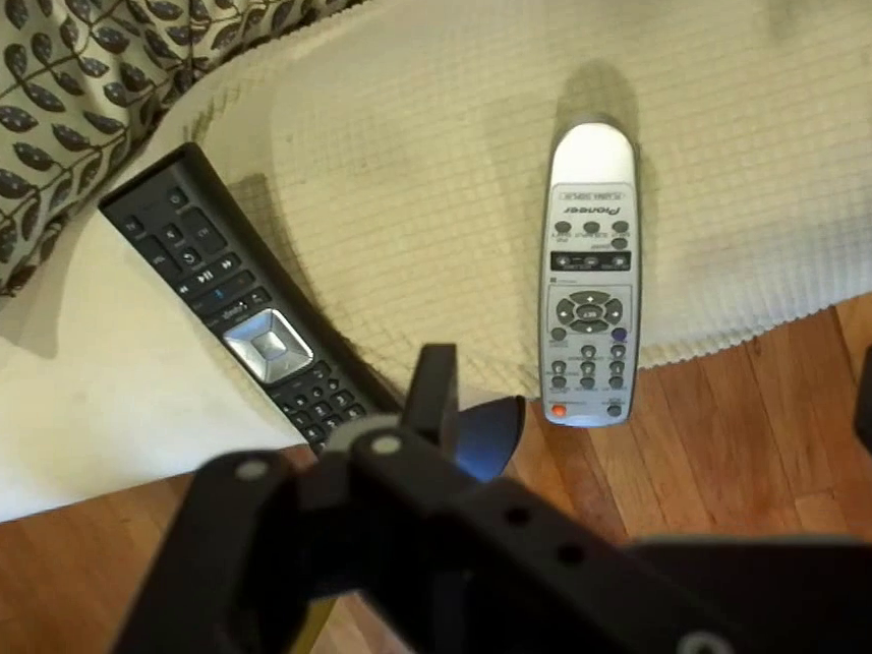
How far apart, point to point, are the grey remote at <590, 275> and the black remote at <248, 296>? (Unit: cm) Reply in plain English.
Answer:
Going straight from the grey remote at <590, 275> to the black remote at <248, 296> covers 15.5 cm.
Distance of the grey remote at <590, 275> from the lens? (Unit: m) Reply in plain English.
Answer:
In camera coordinates, the grey remote at <590, 275> has a depth of 0.330 m.
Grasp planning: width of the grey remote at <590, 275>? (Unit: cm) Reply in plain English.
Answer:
The true width of the grey remote at <590, 275> is 4.4 cm.
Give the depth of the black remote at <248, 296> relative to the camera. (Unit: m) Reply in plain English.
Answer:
The camera sees the black remote at <248, 296> at a depth of 0.338 m.
